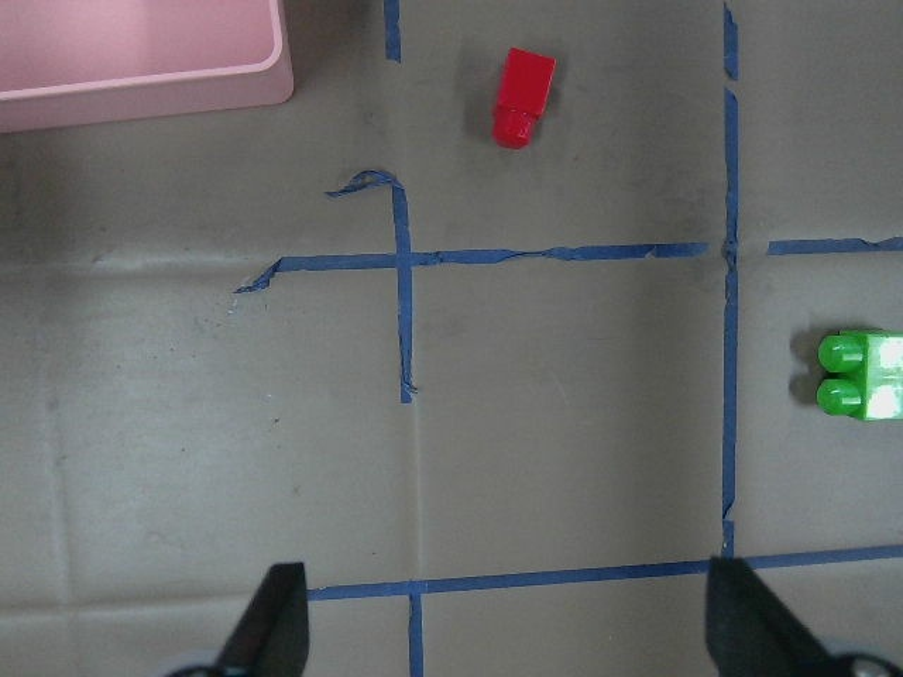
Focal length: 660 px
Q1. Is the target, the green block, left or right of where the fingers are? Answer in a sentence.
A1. To grasp the green block, the jaws have to slide right.

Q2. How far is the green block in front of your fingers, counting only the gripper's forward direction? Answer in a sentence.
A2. The gripper's remaining advance to be level with the green block is 30.5 cm.

